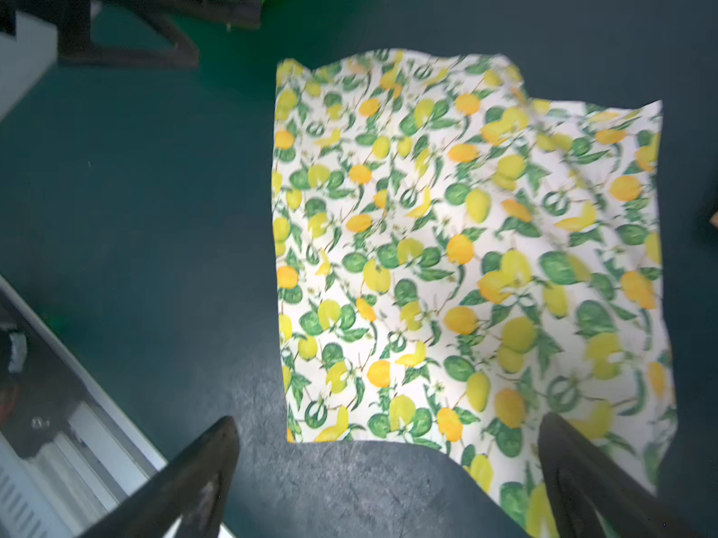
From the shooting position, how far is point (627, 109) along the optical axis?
10.54 inches

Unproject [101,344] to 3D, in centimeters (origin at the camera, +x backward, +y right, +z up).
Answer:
(-33.9, -26.1, -7.2)

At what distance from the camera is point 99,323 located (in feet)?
1.133

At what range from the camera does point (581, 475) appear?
0.232 ft

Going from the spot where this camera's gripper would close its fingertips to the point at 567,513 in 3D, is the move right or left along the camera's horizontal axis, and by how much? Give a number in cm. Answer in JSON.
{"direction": "right", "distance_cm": 4.8}

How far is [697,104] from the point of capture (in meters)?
0.253

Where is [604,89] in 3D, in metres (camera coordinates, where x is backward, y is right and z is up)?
(-0.277, 0.247, 0.169)

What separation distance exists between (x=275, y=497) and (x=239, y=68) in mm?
443

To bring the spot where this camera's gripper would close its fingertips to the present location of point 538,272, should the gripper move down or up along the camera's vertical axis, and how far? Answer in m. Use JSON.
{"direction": "up", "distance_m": 0.046}

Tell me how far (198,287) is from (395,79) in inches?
11.56

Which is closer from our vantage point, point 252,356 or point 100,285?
point 252,356

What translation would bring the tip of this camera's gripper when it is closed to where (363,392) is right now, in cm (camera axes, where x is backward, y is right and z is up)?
(-17.0, -0.2, -5.2)

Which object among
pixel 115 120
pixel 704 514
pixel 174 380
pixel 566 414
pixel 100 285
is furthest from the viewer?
pixel 115 120

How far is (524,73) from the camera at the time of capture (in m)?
0.302

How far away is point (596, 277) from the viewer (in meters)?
0.182

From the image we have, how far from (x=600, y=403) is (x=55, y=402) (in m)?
0.465

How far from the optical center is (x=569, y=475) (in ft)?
0.249

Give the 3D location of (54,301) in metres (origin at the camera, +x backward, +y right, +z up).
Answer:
(-0.366, -0.331, -0.033)

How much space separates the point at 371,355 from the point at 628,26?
1.360 feet

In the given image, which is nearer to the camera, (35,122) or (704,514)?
(704,514)

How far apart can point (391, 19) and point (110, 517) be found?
450 millimetres

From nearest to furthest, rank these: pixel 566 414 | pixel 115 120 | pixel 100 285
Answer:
pixel 566 414
pixel 100 285
pixel 115 120

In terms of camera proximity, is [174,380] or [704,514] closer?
[704,514]

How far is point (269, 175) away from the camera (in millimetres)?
343

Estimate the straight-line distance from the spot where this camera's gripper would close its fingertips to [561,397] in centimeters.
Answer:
13.1

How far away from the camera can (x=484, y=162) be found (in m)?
0.238

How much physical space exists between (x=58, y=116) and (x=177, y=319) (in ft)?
1.135
